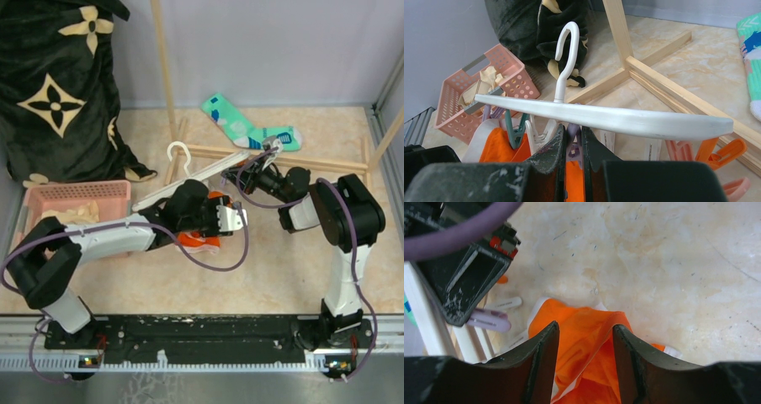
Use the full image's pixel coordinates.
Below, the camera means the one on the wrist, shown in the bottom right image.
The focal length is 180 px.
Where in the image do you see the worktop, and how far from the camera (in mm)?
(665, 265), 201 mm

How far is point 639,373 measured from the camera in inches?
2.92

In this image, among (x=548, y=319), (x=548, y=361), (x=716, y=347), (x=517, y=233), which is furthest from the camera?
(x=517, y=233)

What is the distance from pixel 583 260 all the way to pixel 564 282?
1.65 inches

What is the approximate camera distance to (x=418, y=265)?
131 mm

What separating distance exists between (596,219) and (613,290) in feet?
0.320

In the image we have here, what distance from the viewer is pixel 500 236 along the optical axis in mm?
125

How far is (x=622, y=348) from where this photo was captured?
10.8 cm

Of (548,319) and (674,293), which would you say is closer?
(674,293)

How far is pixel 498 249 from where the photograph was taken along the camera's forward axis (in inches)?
5.20

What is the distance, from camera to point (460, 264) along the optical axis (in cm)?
13.8

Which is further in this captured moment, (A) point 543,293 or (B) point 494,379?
(A) point 543,293

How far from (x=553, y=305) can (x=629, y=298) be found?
0.102 metres

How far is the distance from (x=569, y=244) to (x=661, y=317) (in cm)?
15.6

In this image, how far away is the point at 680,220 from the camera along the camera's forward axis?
19.5 cm

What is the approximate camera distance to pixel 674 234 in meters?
0.198

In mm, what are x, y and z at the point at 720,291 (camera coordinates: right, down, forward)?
(133, -12, 178)

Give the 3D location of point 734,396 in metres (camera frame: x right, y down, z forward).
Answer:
(0.026, 0.016, 0.032)
